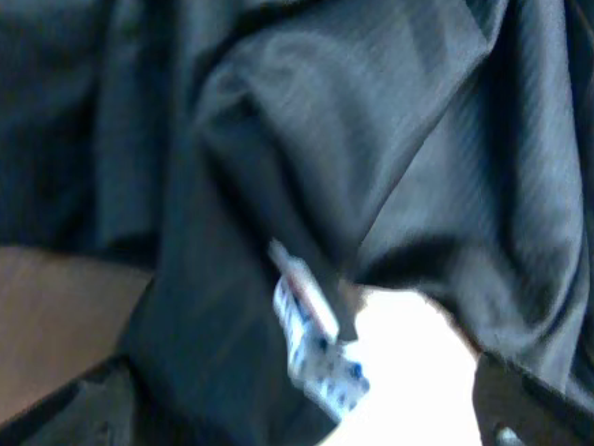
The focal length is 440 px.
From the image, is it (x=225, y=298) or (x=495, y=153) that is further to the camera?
(x=495, y=153)

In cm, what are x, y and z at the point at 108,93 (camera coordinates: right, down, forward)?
(-4.0, -2.7, 9.3)

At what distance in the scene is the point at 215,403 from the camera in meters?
0.091

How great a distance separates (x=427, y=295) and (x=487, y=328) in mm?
21

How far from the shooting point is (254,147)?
3.46 inches

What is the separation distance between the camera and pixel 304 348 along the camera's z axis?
9.6 centimetres

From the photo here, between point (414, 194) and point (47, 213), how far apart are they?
88 mm

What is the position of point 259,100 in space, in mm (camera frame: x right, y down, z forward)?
(-7, -24, 88)

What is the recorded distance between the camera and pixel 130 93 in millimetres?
94

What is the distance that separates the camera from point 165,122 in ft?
0.308

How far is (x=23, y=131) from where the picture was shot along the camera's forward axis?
9.0cm

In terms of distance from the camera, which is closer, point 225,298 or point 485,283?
point 225,298

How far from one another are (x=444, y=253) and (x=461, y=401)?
0.149ft

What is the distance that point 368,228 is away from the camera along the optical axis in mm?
103

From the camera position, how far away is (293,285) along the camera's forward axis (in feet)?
0.307

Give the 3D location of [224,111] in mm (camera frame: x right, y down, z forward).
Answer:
(-14, -22, 88)

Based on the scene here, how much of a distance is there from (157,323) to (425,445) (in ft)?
0.284

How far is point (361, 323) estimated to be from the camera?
116mm

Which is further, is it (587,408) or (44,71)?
(587,408)

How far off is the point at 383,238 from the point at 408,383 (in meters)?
0.042
